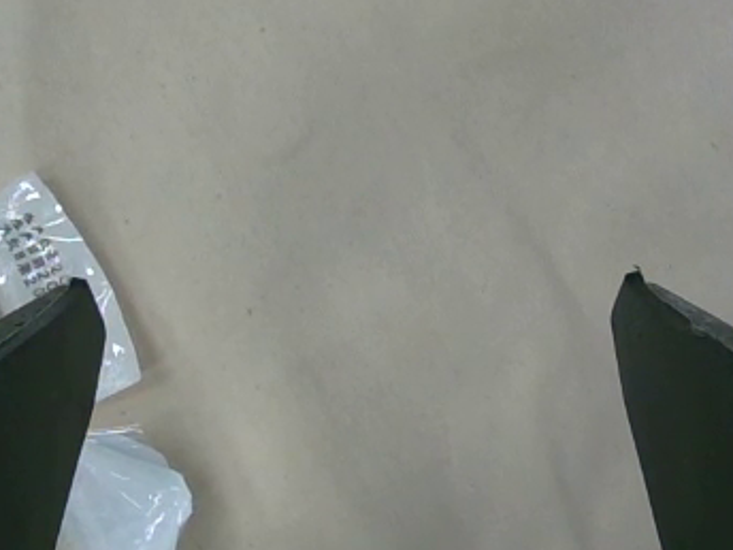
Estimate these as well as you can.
Prompt: Report the point-to-point distance between the spot at pixel <137, 516> and the spot at pixel <642, 333>. Give it in meters.
Response: 0.138 metres.

Prompt: Is the spot at pixel <642, 333> set back farther from the camera than the spot at pixel <333, 24>?
Response: No.

Prompt: How far is it from the spot at pixel <480, 30> over to the spot at pixel <333, 24>? Give it in meters.
Response: 0.038 metres.

Prompt: What's the range from the camera to the spot at pixel <712, 457>? Give it in meters.
Response: 0.110 metres.

Prompt: Does the gap between the lens and the spot at pixel <480, 30> exceed 0.37 metres?
Response: No.

Prompt: what depth is the spot at pixel <241, 259> at
Give it in meters.
Response: 0.233 metres.

Prompt: The spot at pixel <395, 288> — depth? Give it in meters.
Response: 0.232 metres.

